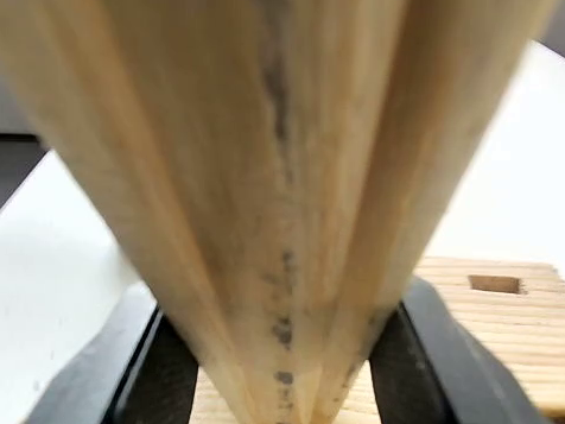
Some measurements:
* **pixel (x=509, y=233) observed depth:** 0.287 metres
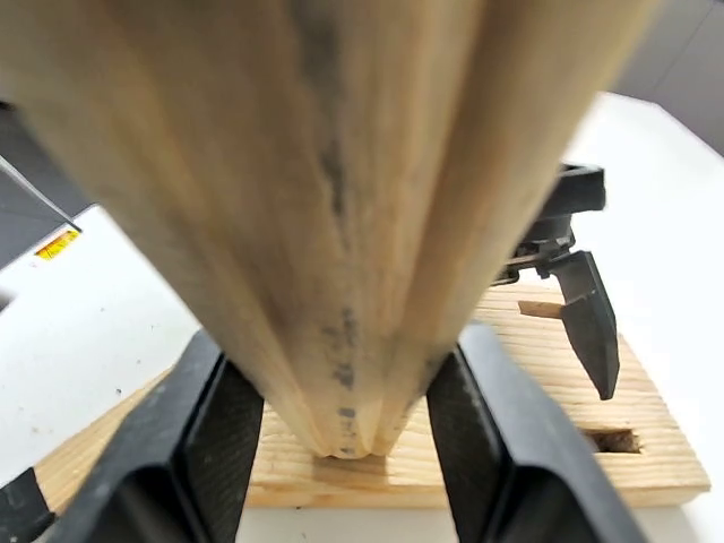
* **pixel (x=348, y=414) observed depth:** 0.084 metres
